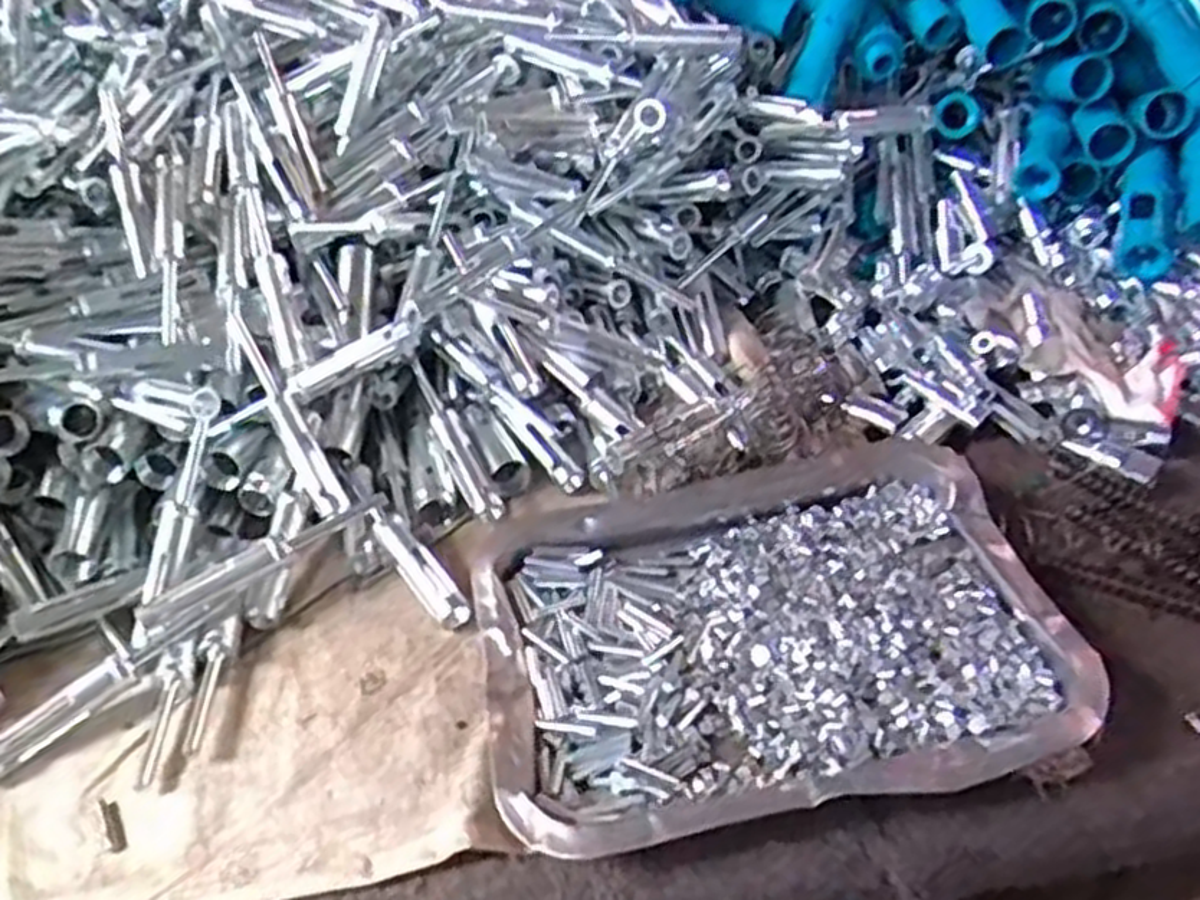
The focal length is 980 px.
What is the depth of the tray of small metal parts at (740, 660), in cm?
46.1
